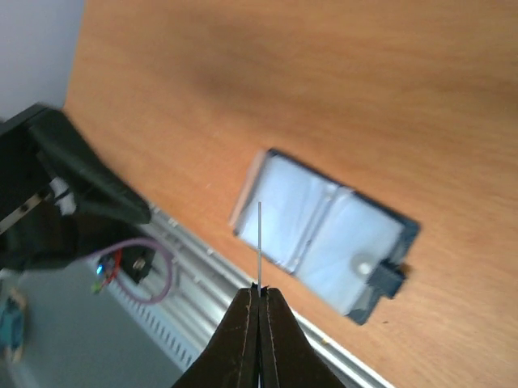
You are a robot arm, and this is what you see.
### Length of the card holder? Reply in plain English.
Based on the photo, the length of the card holder is estimated at 17.8cm.

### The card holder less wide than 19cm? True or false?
True

